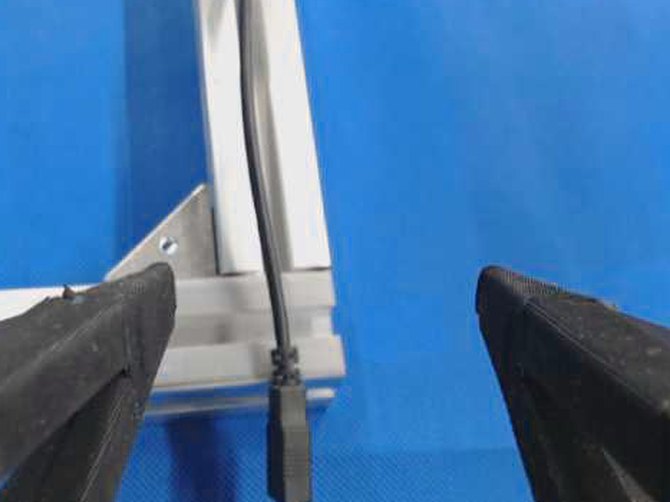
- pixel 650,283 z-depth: 27.2 cm
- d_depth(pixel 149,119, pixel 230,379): 6.0 cm
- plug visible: YES
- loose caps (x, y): no loose caps visible
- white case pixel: not in the image
